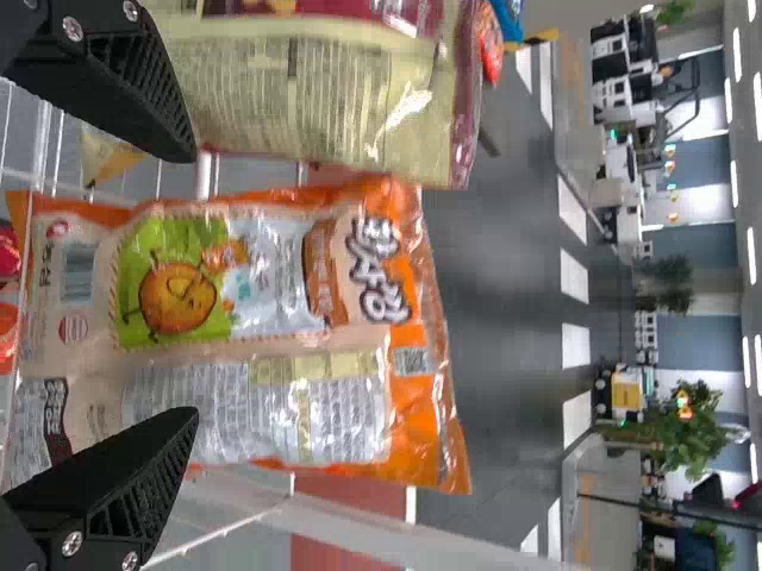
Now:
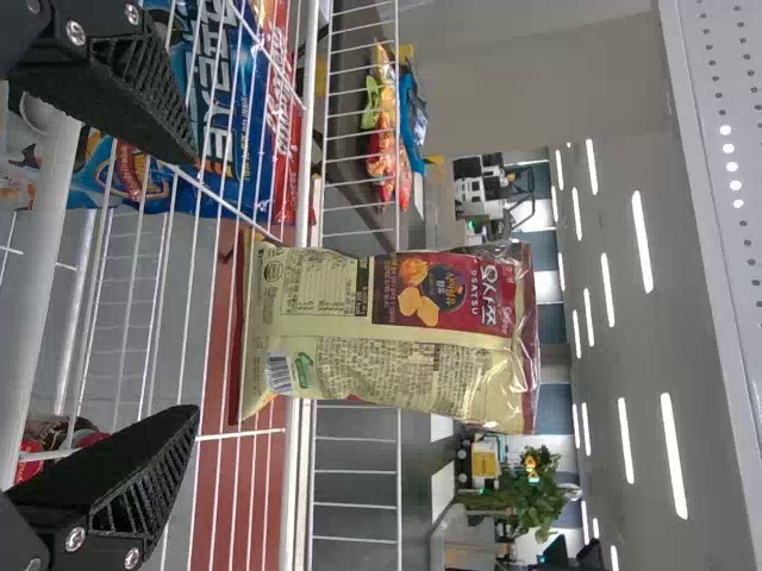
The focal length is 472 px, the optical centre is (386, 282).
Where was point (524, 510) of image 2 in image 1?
[673, 447]
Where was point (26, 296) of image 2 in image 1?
out of view
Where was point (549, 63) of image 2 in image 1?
out of view
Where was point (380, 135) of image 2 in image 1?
out of view
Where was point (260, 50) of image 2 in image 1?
out of view
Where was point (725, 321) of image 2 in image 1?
out of view
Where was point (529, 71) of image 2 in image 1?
out of view
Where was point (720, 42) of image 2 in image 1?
out of view
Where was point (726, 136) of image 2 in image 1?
out of view
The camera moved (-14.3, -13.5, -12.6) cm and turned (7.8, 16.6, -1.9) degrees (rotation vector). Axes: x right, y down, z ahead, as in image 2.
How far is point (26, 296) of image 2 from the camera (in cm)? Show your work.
Match in image 1: out of view, so can't triangulate
Depth by eye ≈ 19.5 cm
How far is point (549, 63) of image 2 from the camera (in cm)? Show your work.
Match in image 1: out of view, so can't triangulate
Depth by eye ≈ 190.6 cm
